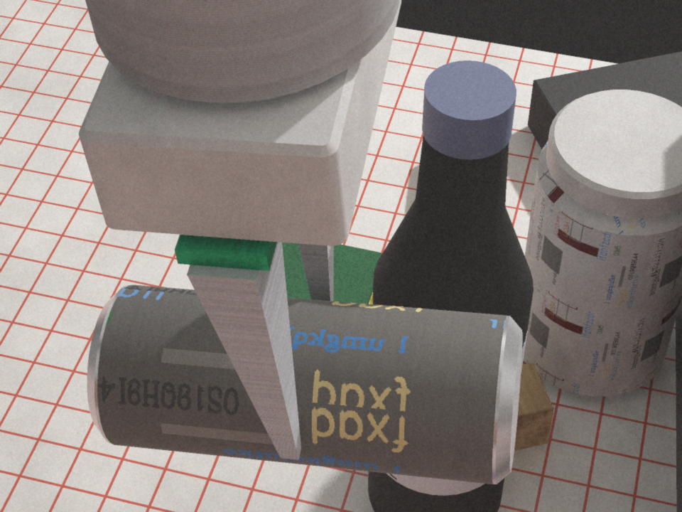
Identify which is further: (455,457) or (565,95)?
(565,95)

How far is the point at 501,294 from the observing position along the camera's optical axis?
0.489 metres

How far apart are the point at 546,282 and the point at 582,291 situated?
1.9 cm

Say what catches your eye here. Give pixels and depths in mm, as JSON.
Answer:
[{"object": "can", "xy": [344, 382], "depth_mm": 415}]

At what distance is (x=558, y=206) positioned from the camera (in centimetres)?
57.3

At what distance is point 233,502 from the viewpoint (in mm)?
608

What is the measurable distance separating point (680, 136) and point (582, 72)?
193 millimetres

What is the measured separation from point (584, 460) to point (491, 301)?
0.546ft

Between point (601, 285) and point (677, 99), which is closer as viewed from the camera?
point (601, 285)

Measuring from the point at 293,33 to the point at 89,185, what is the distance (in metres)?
0.472

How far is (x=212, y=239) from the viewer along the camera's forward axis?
325 mm

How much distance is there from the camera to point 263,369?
0.367 meters

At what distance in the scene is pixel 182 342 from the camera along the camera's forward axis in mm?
426

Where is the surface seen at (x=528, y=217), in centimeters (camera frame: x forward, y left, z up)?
(73.0, -10.0, 2.1)

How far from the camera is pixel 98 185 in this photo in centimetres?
31.7

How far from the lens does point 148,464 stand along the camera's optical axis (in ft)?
2.041

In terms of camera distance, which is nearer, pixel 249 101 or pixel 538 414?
pixel 249 101

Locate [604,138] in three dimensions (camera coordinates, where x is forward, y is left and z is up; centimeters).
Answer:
(57.3, -11.0, 4.9)
